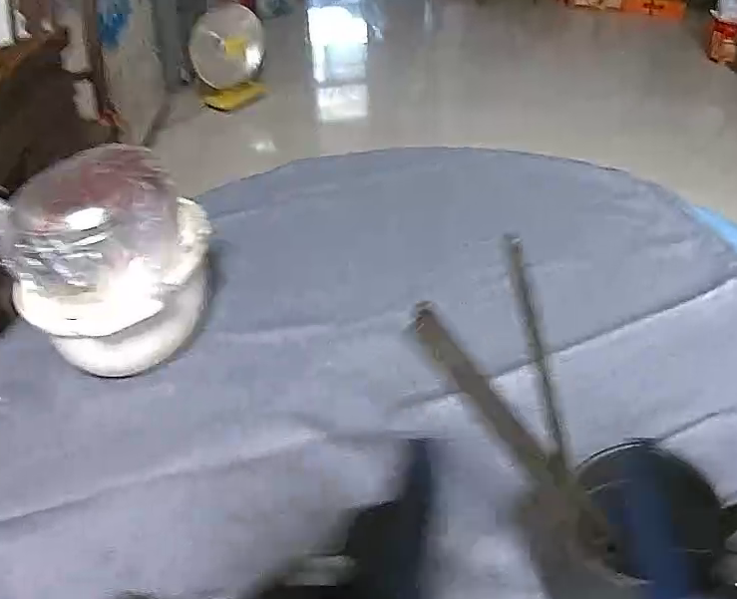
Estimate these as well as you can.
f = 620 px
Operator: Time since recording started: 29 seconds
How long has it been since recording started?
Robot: It has been 29 seconds since recording started.
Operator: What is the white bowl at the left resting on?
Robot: on the grey cloth
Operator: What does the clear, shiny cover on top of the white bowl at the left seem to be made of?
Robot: It seems to be made of clear plastic.
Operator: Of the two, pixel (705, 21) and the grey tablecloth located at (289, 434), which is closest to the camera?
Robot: the grey tablecloth located at (289, 434)
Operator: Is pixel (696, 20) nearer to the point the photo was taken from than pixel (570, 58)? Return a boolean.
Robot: false
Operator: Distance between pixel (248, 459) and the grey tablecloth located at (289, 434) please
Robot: about 36 mm
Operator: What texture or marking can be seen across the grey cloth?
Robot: The grey cloth has creases and folds running across it.
